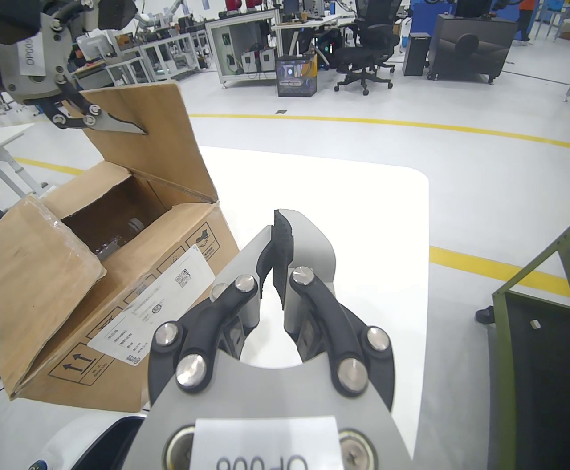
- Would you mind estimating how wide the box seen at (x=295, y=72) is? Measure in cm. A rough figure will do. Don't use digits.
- Forty-nine centimetres.
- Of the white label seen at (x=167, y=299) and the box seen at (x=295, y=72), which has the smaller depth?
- The white label.
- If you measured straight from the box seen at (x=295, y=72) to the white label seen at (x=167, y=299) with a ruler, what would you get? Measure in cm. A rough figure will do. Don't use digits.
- Three hundred five centimetres.
